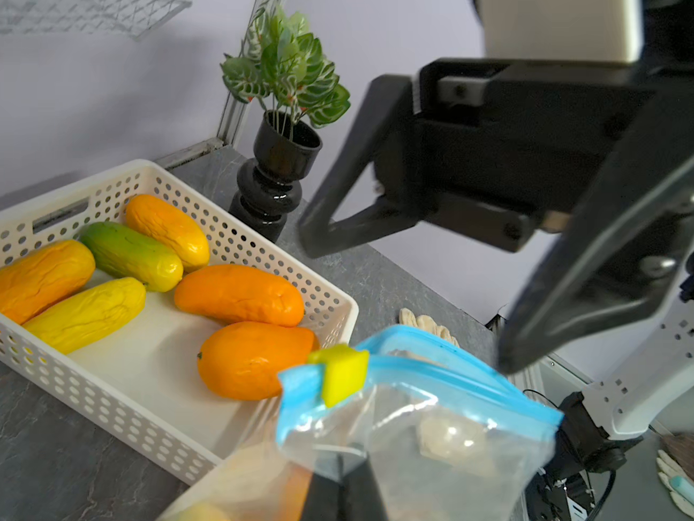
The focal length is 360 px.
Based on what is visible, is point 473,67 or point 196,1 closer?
point 473,67

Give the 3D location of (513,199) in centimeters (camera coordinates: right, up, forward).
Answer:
(6.4, 2.2, 14.2)

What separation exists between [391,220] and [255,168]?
40.9 centimetres

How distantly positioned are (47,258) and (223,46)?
0.462m

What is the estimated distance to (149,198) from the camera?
45.1 centimetres

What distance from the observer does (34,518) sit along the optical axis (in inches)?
10.19

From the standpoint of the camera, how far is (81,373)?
0.264 meters

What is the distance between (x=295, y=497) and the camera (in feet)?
0.257

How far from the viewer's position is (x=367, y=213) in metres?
0.161

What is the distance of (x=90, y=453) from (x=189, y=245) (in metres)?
0.227

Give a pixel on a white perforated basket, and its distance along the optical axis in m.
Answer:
(93,384), 0.266 m

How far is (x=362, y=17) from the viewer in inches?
25.15

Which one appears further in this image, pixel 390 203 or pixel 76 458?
pixel 76 458

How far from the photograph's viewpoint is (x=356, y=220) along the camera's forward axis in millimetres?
156

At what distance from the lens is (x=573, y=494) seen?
1.755 feet

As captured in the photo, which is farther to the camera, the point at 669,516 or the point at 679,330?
the point at 669,516

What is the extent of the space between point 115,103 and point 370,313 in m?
0.473

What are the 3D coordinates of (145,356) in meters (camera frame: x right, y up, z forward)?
(-0.213, -0.095, 0.374)

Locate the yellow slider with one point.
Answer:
(338, 373)
